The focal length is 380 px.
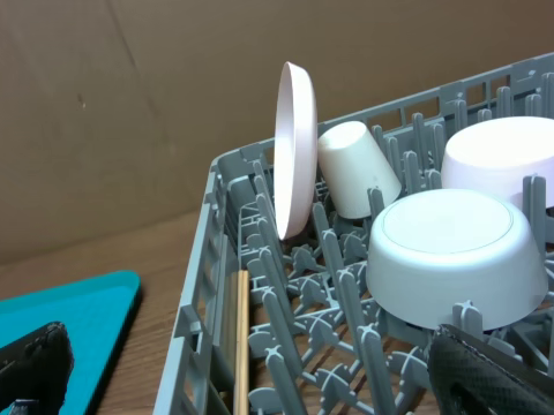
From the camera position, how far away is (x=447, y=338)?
90 millimetres

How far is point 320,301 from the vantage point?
1.146ft

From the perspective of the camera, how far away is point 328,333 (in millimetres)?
295

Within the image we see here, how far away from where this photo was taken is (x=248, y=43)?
53.2cm

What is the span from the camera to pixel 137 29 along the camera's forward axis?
512 mm

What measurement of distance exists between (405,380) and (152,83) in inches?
19.73

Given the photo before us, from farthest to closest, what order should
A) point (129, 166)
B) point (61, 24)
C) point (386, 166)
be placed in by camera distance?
1. point (129, 166)
2. point (61, 24)
3. point (386, 166)

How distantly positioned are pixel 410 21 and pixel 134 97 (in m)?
0.415

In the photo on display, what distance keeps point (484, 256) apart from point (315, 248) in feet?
0.698

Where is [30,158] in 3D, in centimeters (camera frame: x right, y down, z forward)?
(-40.9, -8.1, 58.9)

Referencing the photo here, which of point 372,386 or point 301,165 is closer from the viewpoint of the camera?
point 372,386

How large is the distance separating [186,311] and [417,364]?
0.154m

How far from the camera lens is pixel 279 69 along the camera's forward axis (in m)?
0.551

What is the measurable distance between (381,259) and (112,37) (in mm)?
485

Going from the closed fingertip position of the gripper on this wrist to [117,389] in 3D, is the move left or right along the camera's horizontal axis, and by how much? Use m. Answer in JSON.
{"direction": "left", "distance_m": 0.139}

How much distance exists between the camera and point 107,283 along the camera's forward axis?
483 millimetres

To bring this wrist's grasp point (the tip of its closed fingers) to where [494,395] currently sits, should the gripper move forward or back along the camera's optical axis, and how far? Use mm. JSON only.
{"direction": "back", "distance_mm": 20}

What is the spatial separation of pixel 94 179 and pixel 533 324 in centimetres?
60.7

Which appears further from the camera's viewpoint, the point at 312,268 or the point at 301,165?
the point at 312,268

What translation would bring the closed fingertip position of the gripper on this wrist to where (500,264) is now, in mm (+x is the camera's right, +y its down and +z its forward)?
(137, -1, 132)

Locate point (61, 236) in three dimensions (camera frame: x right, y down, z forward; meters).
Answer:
(-0.396, 0.055, 0.659)

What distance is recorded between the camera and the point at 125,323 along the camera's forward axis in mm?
401

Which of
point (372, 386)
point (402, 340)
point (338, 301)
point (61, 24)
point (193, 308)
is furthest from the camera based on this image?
point (61, 24)

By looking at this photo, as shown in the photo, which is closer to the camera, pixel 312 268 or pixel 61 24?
pixel 312 268

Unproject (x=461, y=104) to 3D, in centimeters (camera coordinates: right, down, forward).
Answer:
(24.5, -13.8, 51.7)

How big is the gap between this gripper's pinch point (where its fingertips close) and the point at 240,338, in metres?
0.227

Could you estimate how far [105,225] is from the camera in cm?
65.2
